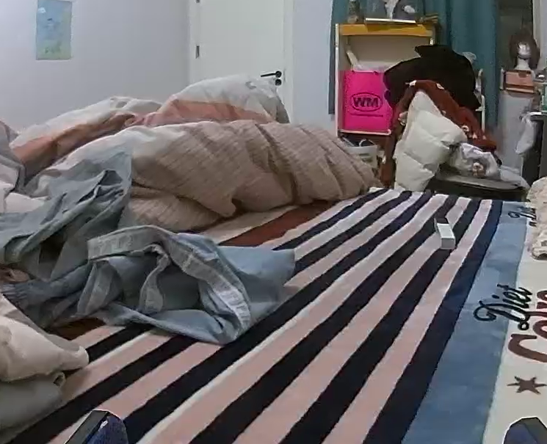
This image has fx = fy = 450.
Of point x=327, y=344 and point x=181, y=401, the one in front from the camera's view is point x=181, y=401.
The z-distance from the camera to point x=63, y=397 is 1.3 ft.
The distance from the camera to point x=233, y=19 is 11.3 ft.
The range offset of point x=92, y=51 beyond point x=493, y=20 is 1.3 ft.
